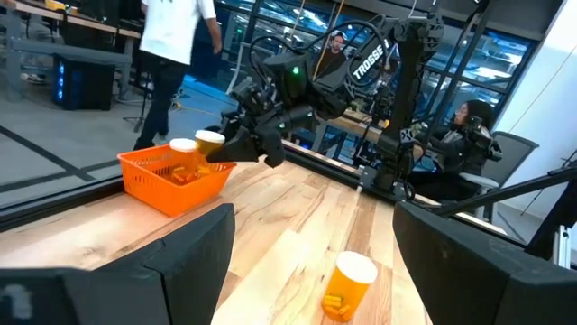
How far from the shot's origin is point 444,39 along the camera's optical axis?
1.905 ft

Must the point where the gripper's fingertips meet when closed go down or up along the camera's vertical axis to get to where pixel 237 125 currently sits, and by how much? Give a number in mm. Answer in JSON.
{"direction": "up", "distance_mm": 88}

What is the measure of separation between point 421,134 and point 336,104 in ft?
1.02

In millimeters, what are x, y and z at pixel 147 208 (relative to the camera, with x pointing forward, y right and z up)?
(398, -196, -60)

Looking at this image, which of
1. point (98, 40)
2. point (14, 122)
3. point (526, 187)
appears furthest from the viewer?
point (98, 40)

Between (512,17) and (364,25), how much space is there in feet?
11.88

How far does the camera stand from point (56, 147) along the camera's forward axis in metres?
2.04

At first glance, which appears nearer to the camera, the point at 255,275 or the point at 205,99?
the point at 255,275

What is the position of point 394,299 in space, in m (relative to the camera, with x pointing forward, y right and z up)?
(0.387, 0.138, -0.178)

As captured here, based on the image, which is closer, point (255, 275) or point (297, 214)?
point (255, 275)

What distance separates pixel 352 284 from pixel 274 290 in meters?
0.09

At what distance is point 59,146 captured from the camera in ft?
6.80

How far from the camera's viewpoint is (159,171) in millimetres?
467

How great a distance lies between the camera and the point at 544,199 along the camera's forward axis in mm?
3522

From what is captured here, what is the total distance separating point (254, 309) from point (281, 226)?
0.596 ft

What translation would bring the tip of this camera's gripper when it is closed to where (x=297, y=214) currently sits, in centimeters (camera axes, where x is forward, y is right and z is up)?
(41.9, 0.3, -6.9)

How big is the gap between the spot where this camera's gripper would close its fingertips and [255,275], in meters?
0.27

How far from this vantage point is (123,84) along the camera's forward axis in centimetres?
329.4

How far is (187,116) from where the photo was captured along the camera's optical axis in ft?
11.32

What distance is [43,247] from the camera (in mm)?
288

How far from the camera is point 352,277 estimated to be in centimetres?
30.0

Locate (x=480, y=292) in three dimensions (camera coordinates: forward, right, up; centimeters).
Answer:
(6.4, 4.2, -2.8)

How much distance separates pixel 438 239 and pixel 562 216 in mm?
791

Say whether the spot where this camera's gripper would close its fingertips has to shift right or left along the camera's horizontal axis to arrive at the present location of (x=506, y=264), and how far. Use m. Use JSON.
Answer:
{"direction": "right", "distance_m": 0.035}

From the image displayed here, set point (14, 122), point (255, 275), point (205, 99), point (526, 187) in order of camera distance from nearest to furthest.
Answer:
point (255, 275), point (526, 187), point (14, 122), point (205, 99)

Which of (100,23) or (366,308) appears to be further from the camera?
(100,23)

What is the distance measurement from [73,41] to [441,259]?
3.63 meters
